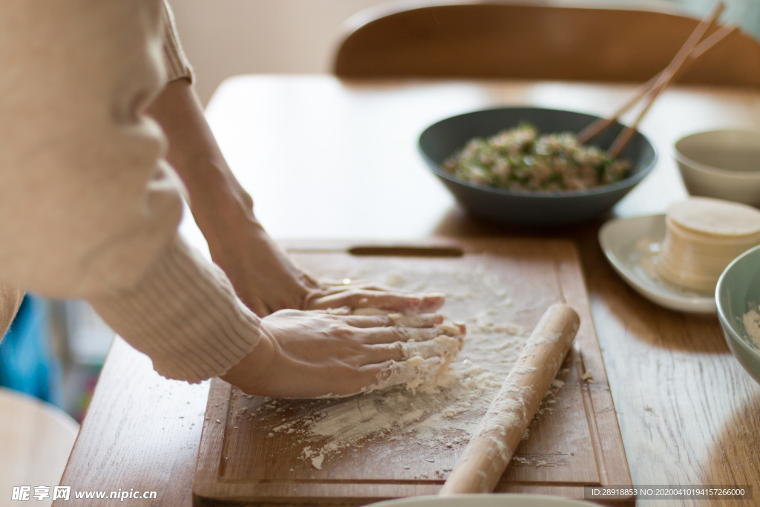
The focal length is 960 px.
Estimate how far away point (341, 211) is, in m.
0.937
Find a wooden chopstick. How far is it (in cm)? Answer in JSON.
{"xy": [652, 84], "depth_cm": 102.3}
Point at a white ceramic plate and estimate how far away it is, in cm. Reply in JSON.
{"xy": [638, 263], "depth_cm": 84.4}
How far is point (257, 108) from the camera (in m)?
1.149
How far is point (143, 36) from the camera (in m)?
0.535
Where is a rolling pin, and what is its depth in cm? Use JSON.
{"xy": [514, 404], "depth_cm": 66.1}
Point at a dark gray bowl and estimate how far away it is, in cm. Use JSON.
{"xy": [527, 200], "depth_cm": 85.5}
